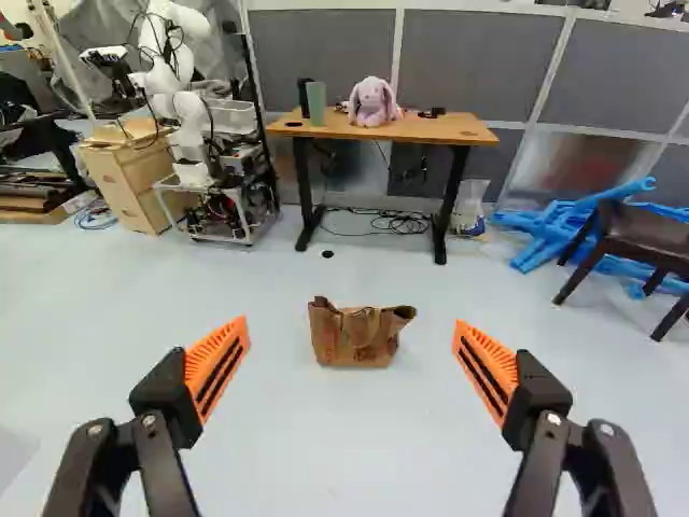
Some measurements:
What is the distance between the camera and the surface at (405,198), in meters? about 1.99 m
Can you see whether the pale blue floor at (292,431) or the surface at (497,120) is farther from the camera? the surface at (497,120)
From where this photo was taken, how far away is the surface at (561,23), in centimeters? about 129 cm
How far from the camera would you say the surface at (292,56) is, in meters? about 1.53 m
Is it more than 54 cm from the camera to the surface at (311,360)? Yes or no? yes
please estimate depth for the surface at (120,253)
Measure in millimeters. about 1584 mm
